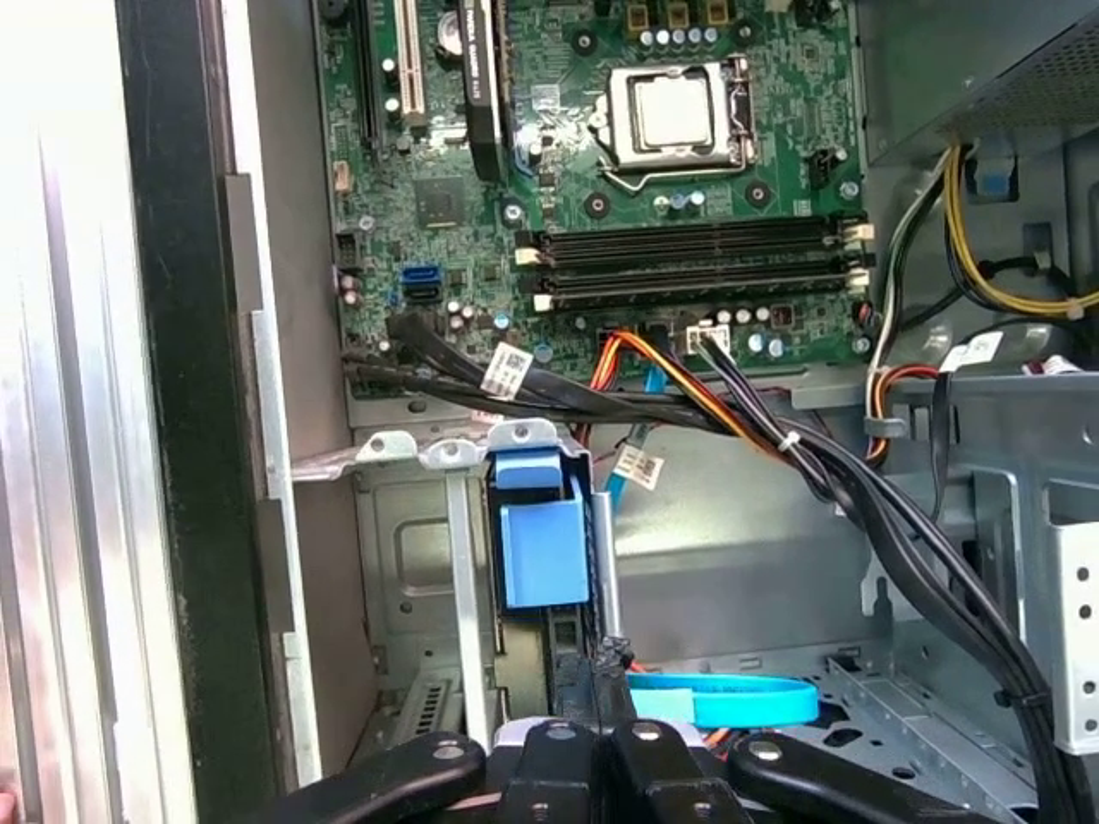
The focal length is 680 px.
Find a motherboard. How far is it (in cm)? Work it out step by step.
Position in the image: (562, 172)
Opposite edges: (332, 189), (859, 189)
Size in pixels = 859 − 332 = 527 px
Real size ≈ 24.4 cm
Depth = focal length × real size ÷ size in pixels = 680 × 24.4 ÷ 527 = 31.5 cm
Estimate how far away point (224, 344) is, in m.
0.152
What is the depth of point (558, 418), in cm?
25.6
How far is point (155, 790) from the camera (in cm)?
32.8
